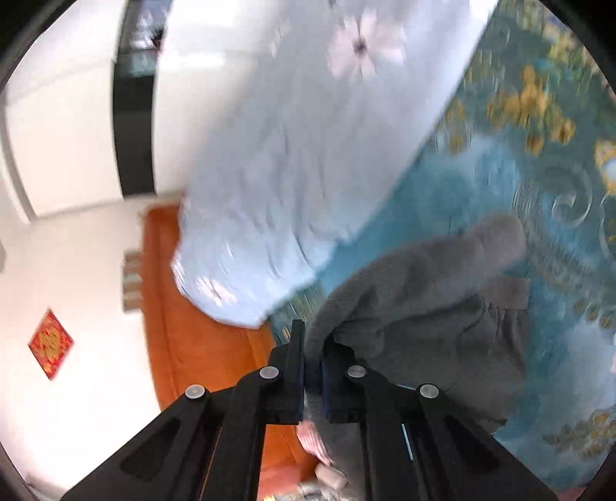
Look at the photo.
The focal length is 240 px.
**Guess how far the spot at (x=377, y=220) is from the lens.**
Approx. 17.8 in

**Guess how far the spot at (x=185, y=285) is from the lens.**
Approx. 35.7 in

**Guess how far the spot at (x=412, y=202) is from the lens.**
Approx. 14.6 in

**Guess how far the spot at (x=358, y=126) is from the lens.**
Approx. 14.8 in

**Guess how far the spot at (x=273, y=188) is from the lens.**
Approx. 25.4 in

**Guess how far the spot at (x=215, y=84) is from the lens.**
Approx. 39.7 in

